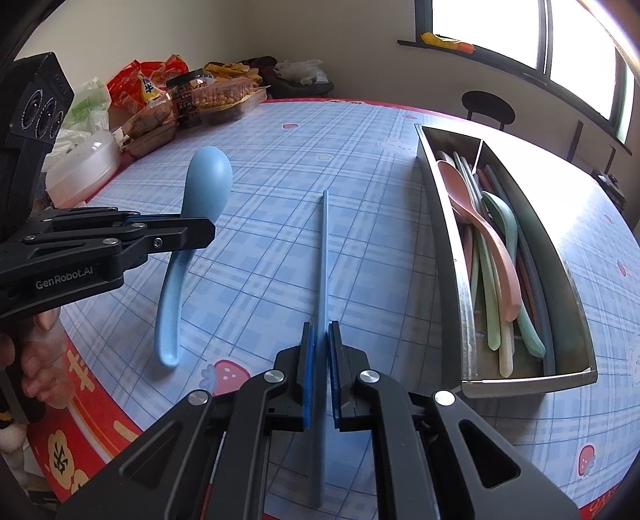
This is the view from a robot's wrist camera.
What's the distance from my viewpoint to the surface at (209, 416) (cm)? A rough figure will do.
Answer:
6 cm
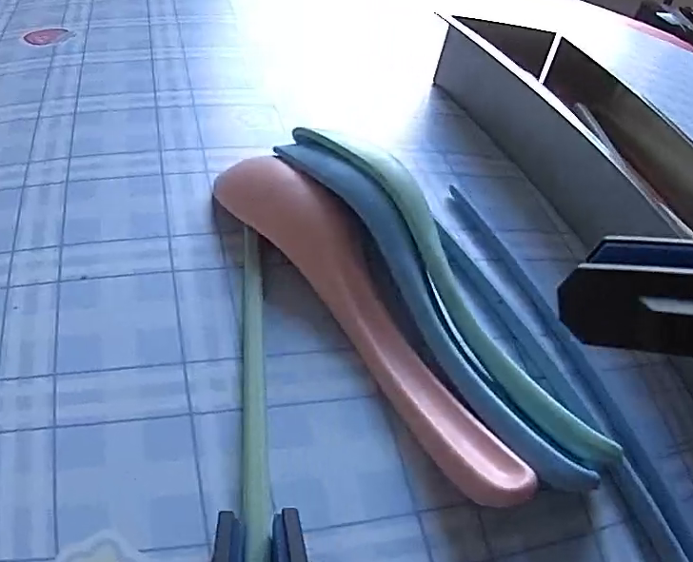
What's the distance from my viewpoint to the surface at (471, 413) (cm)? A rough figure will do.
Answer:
15 cm
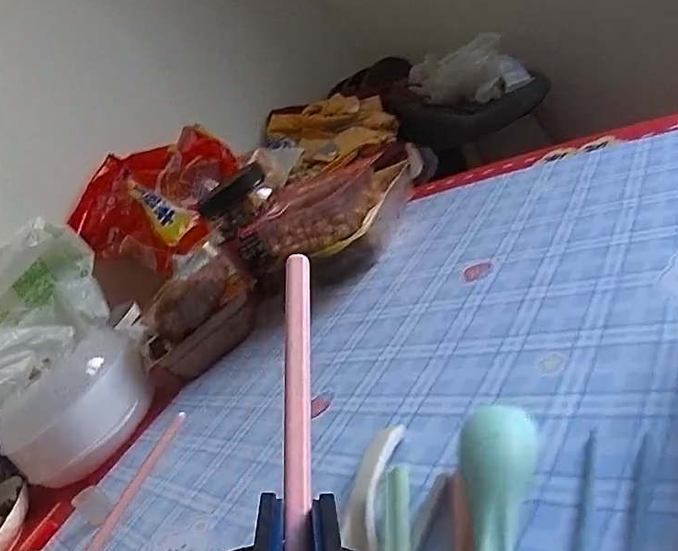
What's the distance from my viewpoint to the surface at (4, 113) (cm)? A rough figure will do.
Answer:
80 cm
